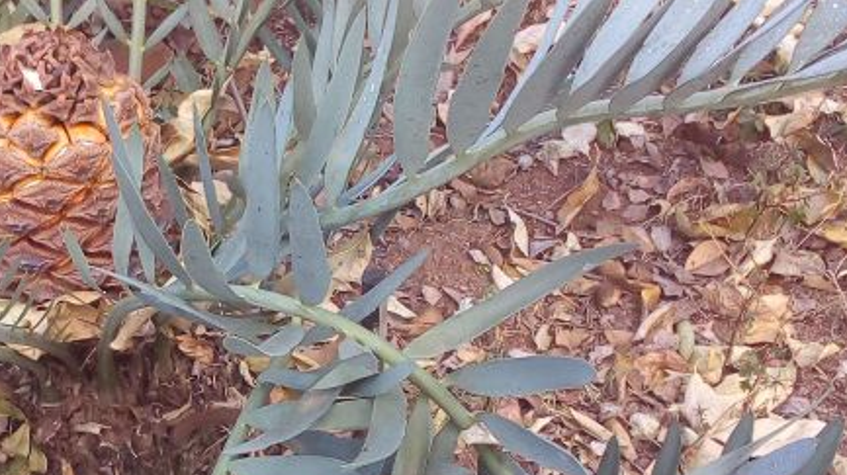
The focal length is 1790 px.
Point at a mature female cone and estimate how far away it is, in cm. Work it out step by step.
Position in the image: (49, 155)
Edges: (42, 298), (57, 30)
Apparent size = √((57 - 42)² + (298 - 30)²) = 268 px
Physical size ≈ 28.0 cm
Distance from the camera = focal length × physical size / apparent size = 1790 × 28.0 / 268 = 187.0 cm
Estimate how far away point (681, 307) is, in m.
2.573
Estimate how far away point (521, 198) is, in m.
2.751
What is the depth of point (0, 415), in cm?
201.7
